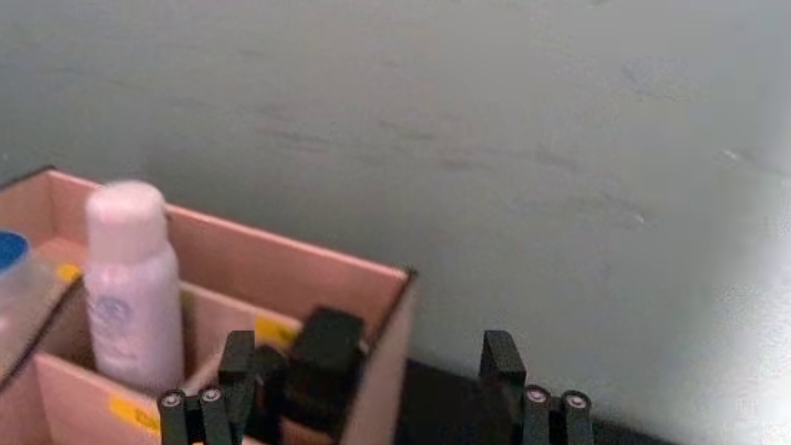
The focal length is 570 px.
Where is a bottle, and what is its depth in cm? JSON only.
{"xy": [133, 286], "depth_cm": 26.0}
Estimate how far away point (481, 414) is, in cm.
40.0
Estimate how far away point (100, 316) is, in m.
0.267
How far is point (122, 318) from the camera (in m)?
0.265
